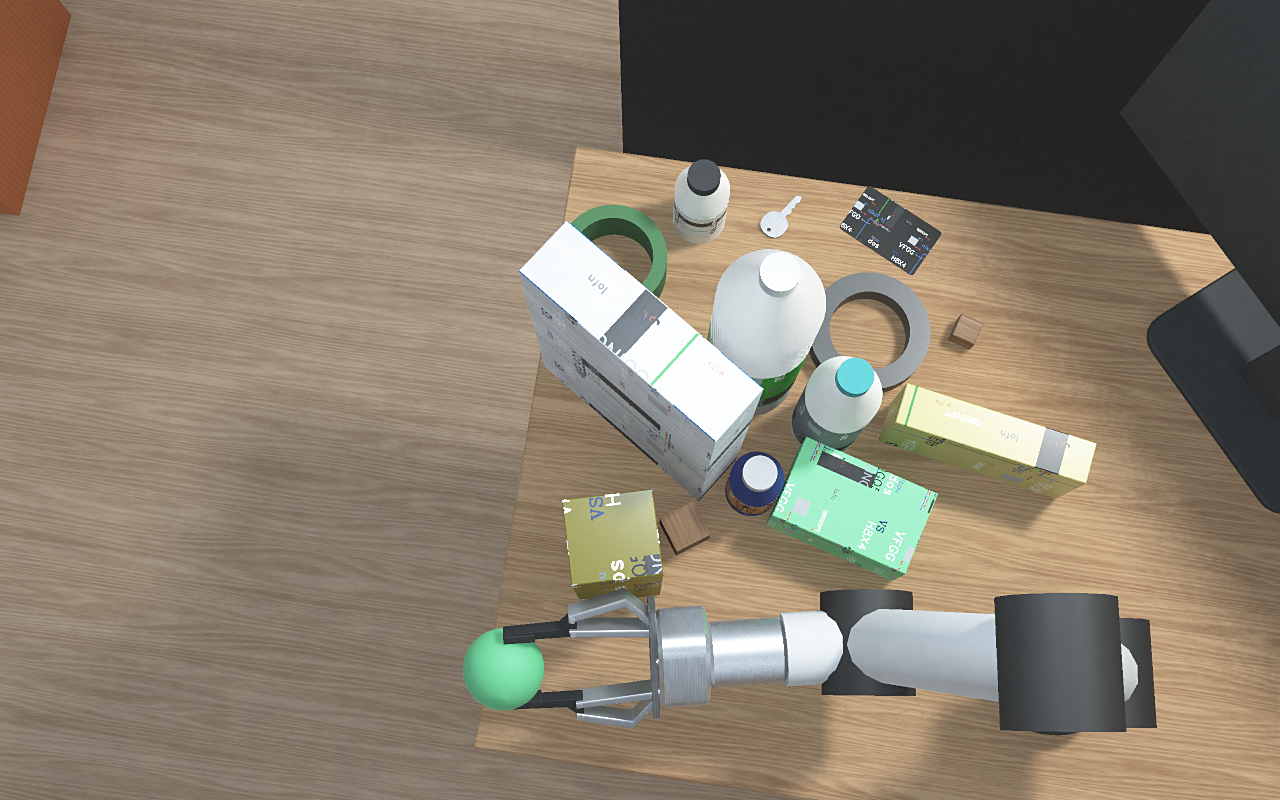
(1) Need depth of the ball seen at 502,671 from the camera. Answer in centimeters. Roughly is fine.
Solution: Close to 111 cm.
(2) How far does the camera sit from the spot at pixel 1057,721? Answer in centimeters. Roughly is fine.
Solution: About 84 cm from the camera.
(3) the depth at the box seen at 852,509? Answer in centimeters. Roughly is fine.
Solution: Estimated at 123 cm.
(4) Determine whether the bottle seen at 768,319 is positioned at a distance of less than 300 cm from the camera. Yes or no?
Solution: yes
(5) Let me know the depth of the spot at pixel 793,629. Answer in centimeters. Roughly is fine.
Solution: Roughly 113 cm.
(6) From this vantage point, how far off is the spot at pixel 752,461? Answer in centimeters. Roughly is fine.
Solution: Close to 120 cm.
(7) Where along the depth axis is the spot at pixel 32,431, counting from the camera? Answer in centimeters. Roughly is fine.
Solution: Estimated at 223 cm.
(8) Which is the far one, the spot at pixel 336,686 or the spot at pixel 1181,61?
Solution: The spot at pixel 336,686 is the farther one.
